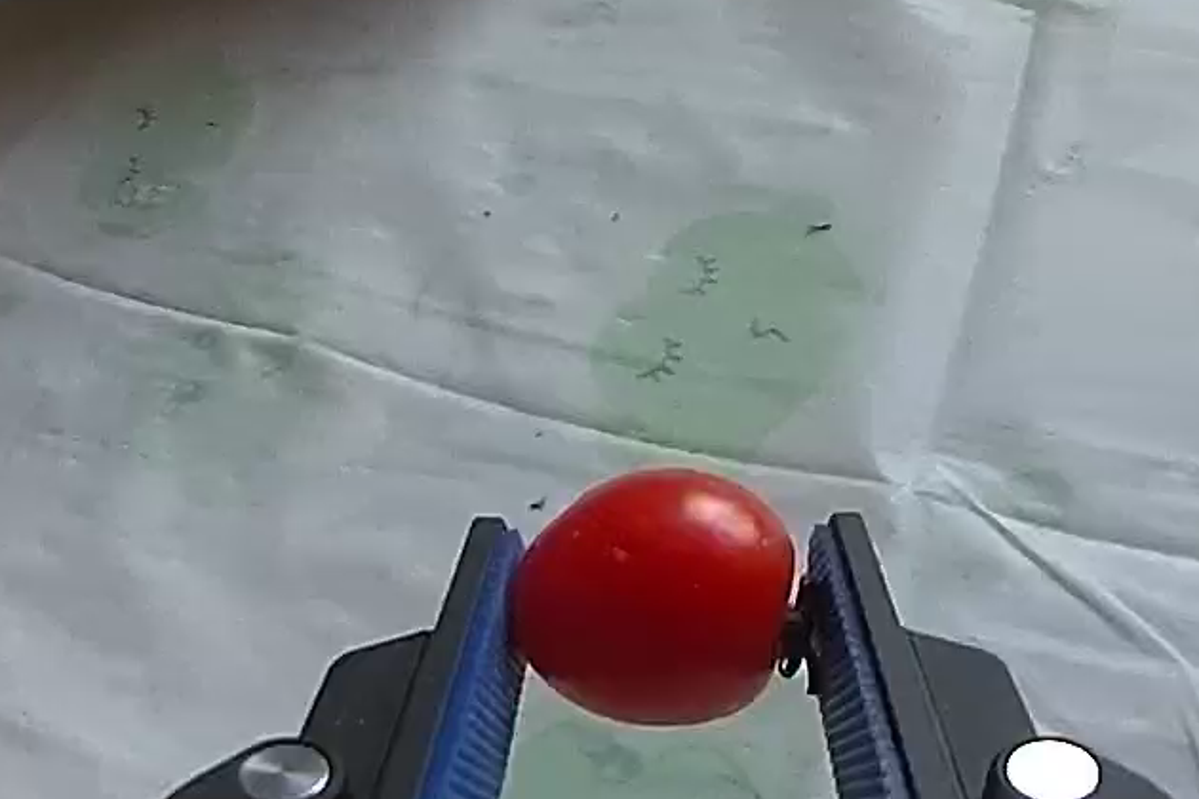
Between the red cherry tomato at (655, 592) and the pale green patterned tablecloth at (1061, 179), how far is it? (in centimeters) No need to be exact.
16 cm
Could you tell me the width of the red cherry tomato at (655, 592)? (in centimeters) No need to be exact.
3 cm
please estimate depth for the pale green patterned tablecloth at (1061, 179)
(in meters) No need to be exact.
0.23 m
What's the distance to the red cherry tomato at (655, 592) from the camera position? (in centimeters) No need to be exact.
11 cm
